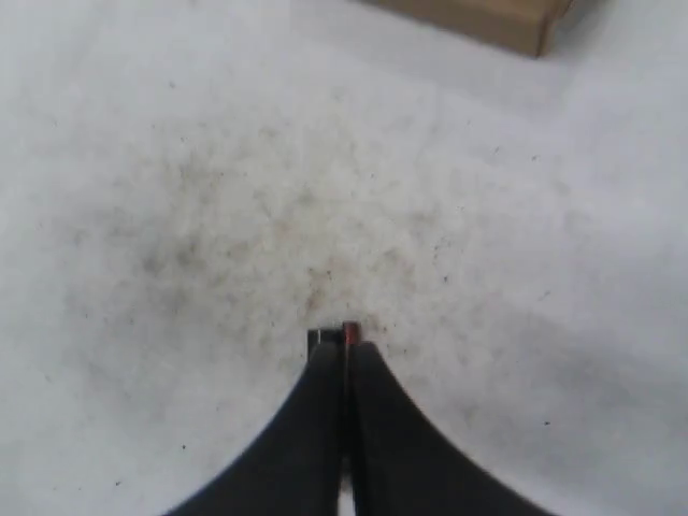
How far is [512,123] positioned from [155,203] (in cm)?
22.4

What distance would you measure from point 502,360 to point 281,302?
127 mm

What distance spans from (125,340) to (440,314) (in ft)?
0.64

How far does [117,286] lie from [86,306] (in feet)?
0.08

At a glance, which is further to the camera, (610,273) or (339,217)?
(339,217)

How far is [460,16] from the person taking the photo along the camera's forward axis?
0.991 ft

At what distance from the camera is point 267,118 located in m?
0.33

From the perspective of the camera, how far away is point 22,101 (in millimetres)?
379

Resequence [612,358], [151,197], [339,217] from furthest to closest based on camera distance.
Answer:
[151,197], [339,217], [612,358]

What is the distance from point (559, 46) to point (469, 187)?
9.0 centimetres

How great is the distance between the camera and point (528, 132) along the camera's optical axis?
0.943 feet

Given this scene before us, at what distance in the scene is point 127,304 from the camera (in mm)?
336

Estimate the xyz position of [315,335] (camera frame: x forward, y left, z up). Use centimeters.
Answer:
(29.9, 1.7, -5.8)

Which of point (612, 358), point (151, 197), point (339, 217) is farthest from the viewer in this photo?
point (151, 197)

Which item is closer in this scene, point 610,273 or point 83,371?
point 610,273

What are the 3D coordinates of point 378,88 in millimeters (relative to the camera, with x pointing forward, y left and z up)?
(313, -20, 86)

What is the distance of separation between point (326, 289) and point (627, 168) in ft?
0.56

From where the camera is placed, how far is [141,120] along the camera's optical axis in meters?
0.35

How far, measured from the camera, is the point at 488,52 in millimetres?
299

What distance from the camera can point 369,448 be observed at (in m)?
0.08

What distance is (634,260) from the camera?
266mm

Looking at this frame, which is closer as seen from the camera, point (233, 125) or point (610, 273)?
point (610, 273)

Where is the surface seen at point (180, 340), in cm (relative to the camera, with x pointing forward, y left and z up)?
(32.3, 10.1, -6.5)
